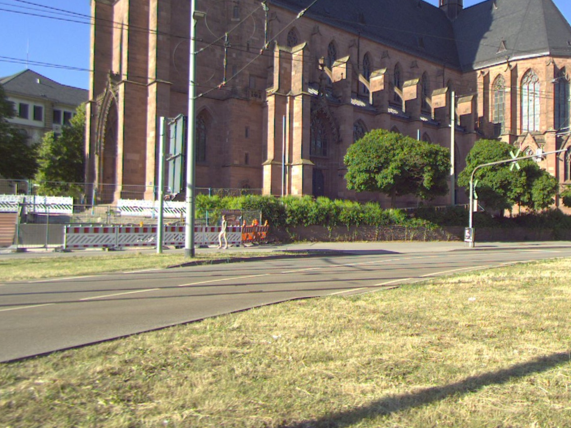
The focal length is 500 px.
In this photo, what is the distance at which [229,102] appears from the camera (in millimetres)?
43813

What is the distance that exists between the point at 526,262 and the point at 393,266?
6243 mm

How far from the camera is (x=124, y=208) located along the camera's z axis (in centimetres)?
3272

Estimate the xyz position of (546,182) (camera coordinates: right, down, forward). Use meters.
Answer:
(21.06, -2.44, 38.17)

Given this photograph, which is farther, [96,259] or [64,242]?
[64,242]

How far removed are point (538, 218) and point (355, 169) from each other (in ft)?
64.0

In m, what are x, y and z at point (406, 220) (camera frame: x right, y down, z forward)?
(9.10, 0.44, 36.57)

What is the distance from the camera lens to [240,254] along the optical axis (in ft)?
66.4

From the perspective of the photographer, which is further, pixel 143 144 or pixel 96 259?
pixel 143 144

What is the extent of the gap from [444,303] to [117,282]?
291 inches

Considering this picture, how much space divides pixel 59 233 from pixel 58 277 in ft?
50.8

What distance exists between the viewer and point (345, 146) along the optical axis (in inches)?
1755

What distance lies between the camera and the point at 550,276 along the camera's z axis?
13544mm

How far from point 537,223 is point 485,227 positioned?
6542 millimetres

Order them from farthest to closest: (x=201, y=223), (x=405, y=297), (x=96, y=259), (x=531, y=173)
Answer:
(x=531, y=173)
(x=201, y=223)
(x=96, y=259)
(x=405, y=297)

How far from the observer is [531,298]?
962 cm

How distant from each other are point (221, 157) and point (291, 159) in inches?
255

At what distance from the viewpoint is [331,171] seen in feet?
148

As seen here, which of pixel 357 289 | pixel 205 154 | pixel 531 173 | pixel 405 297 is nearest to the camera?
pixel 405 297

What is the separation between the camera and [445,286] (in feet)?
38.0

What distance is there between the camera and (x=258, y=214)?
3122 cm

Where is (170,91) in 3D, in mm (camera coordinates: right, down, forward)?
(-9370, -9703, 42050)

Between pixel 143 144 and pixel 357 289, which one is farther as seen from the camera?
pixel 143 144
